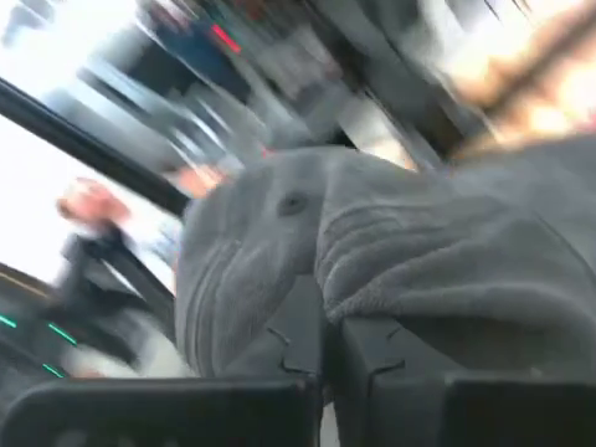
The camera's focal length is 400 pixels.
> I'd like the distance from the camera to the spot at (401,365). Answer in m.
Approximately 0.062 metres.
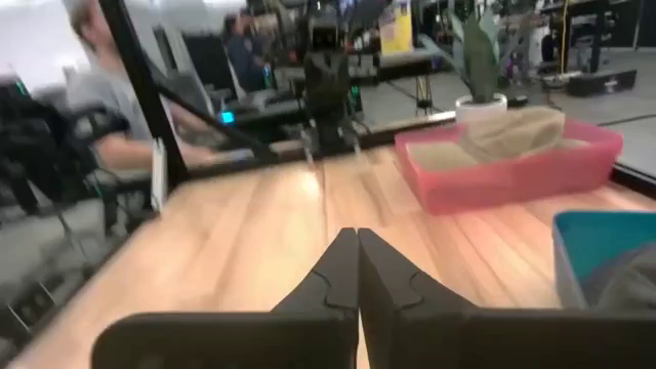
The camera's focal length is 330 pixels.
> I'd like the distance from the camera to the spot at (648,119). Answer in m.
Approximately 2.817 metres.
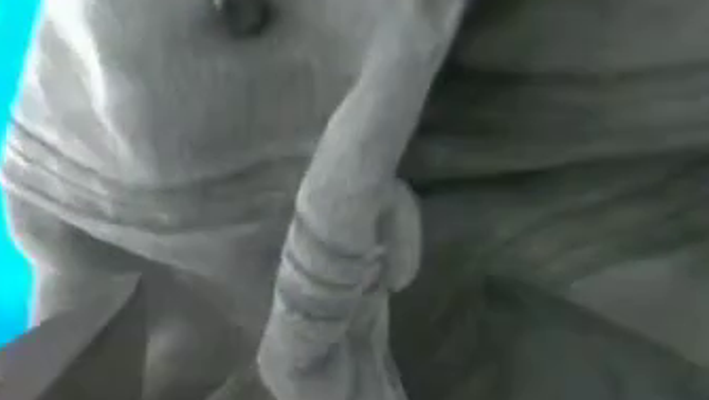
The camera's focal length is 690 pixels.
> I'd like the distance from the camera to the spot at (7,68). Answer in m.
Approximately 0.202 metres.
